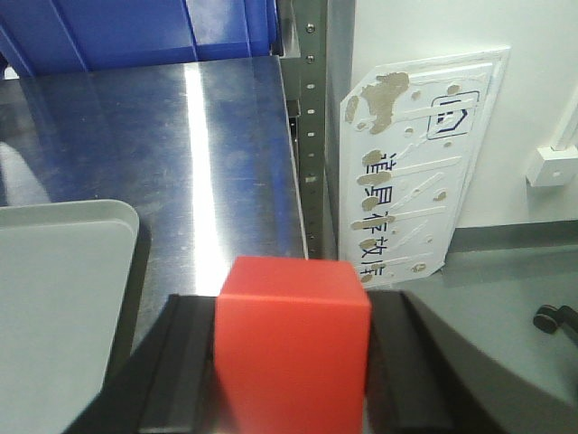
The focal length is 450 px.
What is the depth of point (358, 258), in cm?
117.5
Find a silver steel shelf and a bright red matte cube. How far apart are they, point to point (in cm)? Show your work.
Silver steel shelf: at (311, 108), depth ≈ 75.0 cm
Bright red matte cube: at (293, 329), depth ≈ 9.6 cm
Gap across the image ≈ 18.8 cm
Depth gap = 75.0 − 9.6 = 65.4 cm
Distance = √(gap across the image² + depth gap²) = √(18.8² + 65.4²) = 68.0 cm
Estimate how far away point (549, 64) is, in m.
0.866
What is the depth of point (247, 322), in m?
0.096
